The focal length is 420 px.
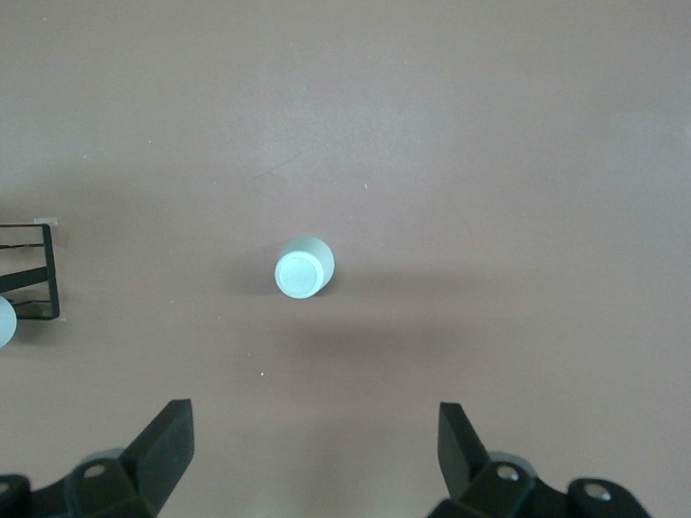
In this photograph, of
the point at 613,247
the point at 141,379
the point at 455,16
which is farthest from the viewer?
the point at 141,379

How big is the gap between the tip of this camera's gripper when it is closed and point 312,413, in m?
0.465

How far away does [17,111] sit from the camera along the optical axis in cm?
53.8

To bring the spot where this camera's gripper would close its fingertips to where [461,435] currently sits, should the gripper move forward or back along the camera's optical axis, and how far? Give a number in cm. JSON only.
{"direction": "back", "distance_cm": 4.0}

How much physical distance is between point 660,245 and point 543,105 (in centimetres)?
24.7

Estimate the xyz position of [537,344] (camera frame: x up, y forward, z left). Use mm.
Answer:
(-117, 579, -263)

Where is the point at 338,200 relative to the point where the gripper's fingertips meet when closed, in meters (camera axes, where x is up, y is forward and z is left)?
(0.139, 0.387, 0.002)

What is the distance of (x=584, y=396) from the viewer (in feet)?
1.935

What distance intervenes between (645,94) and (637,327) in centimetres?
30.8

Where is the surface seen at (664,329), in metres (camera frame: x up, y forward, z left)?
(-0.096, 0.573, -0.438)

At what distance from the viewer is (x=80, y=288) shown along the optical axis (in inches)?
22.62

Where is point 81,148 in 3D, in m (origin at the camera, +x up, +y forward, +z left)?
(0.148, 0.544, 0.351)

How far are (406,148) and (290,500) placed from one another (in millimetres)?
536

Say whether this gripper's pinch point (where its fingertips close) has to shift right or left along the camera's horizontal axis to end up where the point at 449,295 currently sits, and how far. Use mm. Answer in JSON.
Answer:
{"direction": "right", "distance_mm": 149}

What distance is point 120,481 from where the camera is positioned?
10.7 centimetres

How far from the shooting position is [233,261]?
22.28 inches

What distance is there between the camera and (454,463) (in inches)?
5.04

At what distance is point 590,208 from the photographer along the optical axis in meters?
0.549

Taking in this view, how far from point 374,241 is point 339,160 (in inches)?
4.53

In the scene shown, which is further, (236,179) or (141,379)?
(141,379)

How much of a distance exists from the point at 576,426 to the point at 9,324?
761 millimetres

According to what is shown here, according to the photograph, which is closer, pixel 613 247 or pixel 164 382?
pixel 613 247

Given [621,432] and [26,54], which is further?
[621,432]

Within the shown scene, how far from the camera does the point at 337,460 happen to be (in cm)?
61.0

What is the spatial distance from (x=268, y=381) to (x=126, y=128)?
0.389 m

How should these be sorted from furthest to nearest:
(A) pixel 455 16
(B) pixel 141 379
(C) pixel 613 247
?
(B) pixel 141 379, (C) pixel 613 247, (A) pixel 455 16

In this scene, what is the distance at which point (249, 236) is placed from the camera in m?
0.560
